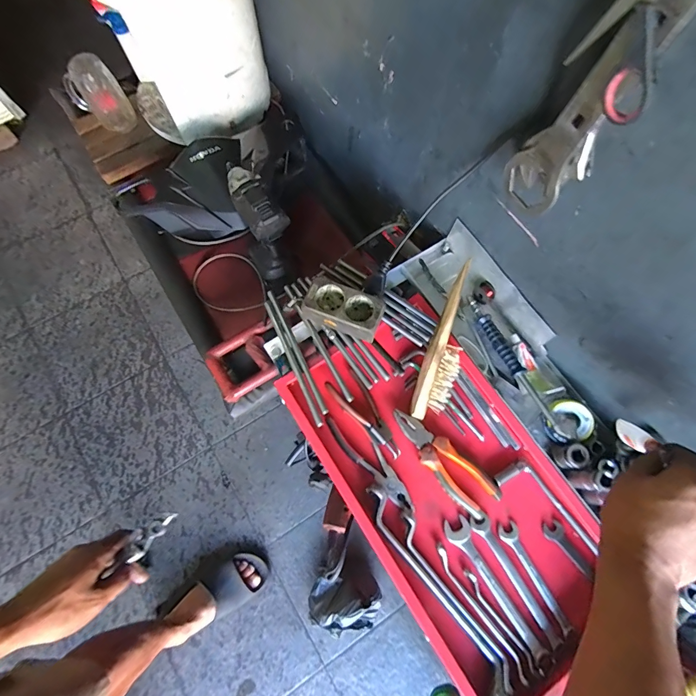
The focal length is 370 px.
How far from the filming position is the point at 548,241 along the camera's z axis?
1.427 ft

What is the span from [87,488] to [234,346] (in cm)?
68.7

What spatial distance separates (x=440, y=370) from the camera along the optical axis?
523 millimetres

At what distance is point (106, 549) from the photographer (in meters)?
0.428

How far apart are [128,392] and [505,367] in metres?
1.009

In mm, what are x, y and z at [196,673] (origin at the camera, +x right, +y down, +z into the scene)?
(-353, 760, 869)

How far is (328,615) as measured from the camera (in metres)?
0.833

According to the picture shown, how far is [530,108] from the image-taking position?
368mm

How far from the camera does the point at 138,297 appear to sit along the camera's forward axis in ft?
3.851

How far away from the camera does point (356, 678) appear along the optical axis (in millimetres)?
880

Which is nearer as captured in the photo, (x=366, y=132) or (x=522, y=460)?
(x=522, y=460)

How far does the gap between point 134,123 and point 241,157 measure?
1.121 feet

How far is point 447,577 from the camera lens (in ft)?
1.571

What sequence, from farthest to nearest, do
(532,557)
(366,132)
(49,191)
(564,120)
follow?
(49,191) > (366,132) > (532,557) > (564,120)

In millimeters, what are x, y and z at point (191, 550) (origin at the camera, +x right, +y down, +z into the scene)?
(-400, 516, 952)

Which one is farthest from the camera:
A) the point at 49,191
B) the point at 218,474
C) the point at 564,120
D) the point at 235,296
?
the point at 49,191

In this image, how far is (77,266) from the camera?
1191mm

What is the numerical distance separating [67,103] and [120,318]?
0.558m

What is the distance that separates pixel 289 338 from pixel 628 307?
16.23 inches

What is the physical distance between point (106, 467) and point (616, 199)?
1.209 meters

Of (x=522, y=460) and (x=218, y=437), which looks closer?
(x=522, y=460)

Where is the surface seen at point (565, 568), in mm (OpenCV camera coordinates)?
(285, 289, 489)
